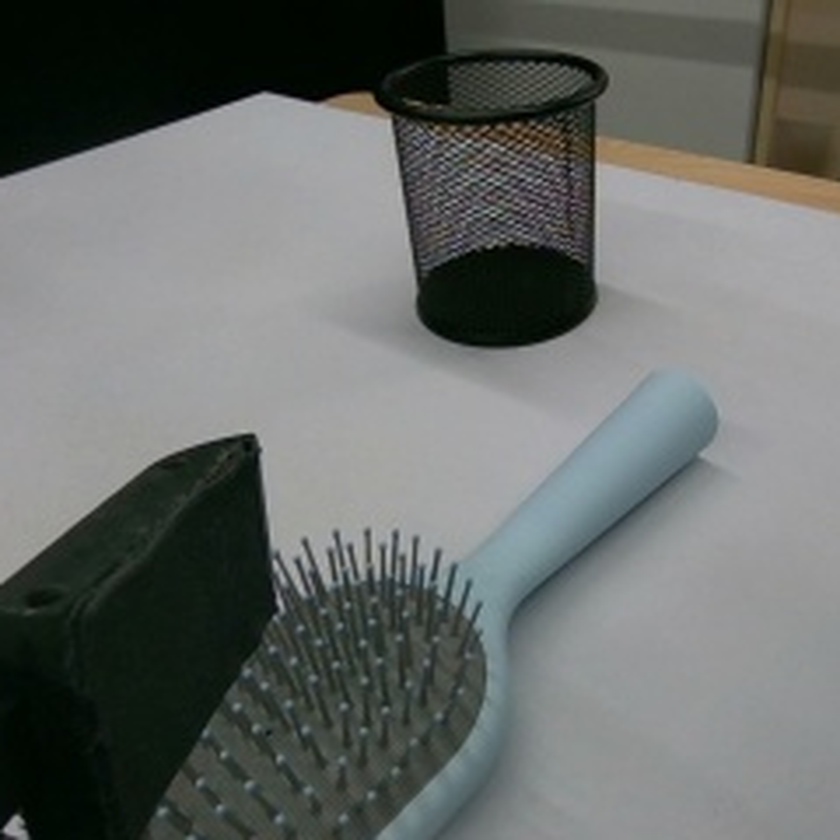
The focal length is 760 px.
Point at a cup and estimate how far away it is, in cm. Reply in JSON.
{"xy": [491, 243], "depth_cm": 29.6}
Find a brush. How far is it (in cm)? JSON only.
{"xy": [348, 743], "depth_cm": 16.3}
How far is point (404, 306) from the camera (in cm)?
35.6
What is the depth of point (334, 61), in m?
1.061
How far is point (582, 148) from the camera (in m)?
0.289
